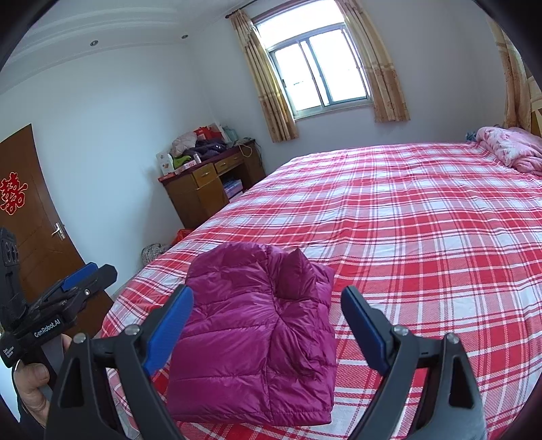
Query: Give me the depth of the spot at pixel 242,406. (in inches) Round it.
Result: 6in.
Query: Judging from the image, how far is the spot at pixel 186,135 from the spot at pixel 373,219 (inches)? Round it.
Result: 88in.
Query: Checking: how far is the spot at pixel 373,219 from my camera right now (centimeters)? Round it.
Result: 48cm.
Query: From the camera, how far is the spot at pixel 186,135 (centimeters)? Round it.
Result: 208cm.
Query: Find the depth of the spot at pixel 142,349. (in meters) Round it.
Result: 0.06m.
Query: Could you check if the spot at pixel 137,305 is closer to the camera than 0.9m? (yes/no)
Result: Yes.
